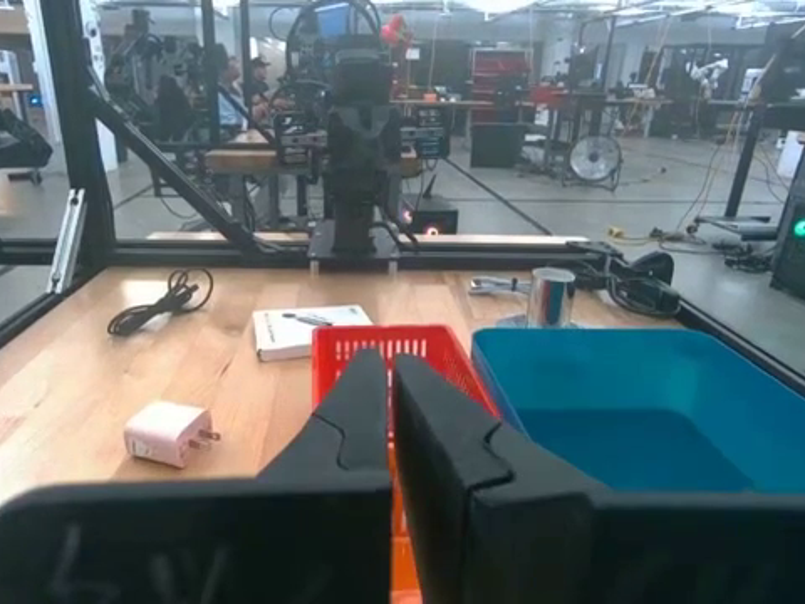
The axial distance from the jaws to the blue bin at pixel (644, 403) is 11.2 inches.
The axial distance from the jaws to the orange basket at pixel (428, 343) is 12.4 inches.
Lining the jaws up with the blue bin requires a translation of 9.0 inches to the right and 6.9 inches down.
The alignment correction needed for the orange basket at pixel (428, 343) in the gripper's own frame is 2.2 inches to the right and 5.3 inches down.
